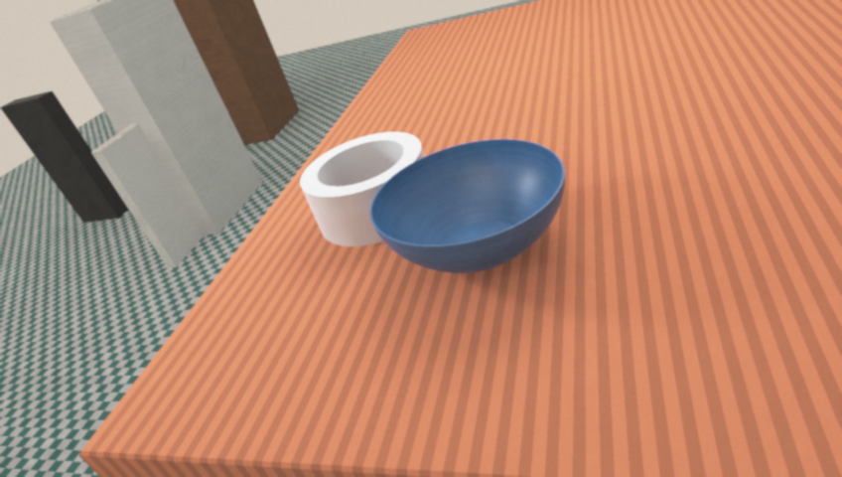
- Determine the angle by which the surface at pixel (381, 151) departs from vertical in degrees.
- 0°.
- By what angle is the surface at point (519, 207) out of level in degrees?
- 40°.
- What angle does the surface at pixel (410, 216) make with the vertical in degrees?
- 40°.
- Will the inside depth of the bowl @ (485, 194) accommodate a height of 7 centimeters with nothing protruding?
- Nope.
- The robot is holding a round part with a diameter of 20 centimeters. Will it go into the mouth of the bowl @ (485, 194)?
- Nope.
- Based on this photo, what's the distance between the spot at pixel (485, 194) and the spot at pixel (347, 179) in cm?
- 14 centimeters.
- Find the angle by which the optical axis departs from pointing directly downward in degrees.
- 57°.
